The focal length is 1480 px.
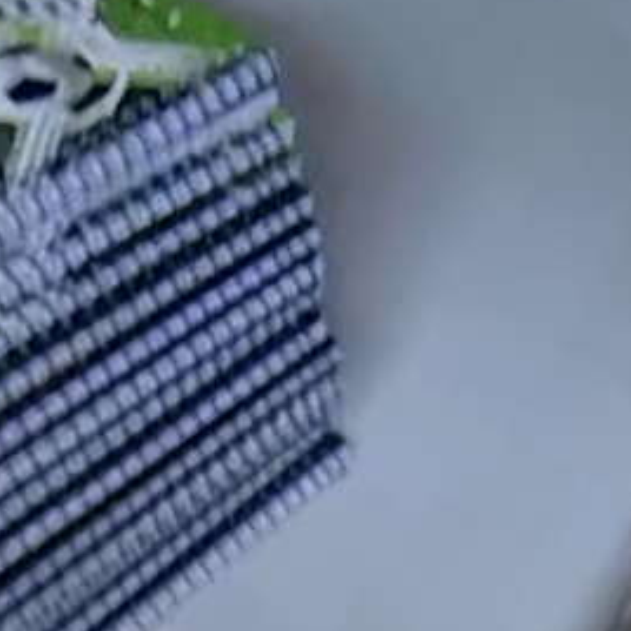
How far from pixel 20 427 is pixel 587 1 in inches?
14.17

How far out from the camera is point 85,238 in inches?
13.90

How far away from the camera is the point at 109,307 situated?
1.192 ft

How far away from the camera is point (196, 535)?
431 mm

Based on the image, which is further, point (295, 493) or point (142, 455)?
point (295, 493)

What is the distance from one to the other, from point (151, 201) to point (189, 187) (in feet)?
0.036

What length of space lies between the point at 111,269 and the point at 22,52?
0.068 meters

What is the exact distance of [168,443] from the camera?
397 millimetres

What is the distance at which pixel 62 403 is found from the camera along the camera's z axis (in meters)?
0.362

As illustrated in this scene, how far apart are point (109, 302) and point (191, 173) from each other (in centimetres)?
3.8

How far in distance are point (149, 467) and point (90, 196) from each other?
0.265 ft

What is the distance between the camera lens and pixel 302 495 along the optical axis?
452 millimetres

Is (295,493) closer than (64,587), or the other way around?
(64,587)

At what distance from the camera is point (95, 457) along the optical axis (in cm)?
38.0

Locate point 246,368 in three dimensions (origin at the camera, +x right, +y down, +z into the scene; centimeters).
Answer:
(-1.9, 1.4, 40.7)

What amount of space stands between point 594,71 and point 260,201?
29.5cm

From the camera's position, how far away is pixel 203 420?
403mm

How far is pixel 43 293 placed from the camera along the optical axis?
350 mm

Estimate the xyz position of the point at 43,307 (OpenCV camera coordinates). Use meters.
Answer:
(-0.064, -0.002, 0.352)

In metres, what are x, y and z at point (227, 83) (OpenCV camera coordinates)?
(-0.022, -0.058, 0.370)
